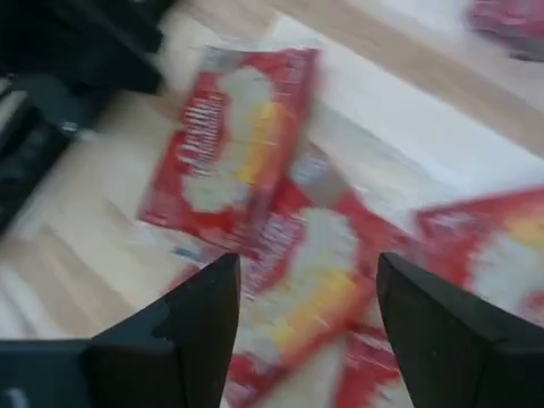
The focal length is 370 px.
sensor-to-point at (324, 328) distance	21.1 cm.
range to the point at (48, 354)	3.5 cm.
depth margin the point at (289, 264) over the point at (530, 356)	18.2 cm.
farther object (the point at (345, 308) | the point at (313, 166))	The point at (313, 166).
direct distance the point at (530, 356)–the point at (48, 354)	6.2 cm.
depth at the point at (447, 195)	21.6 cm.
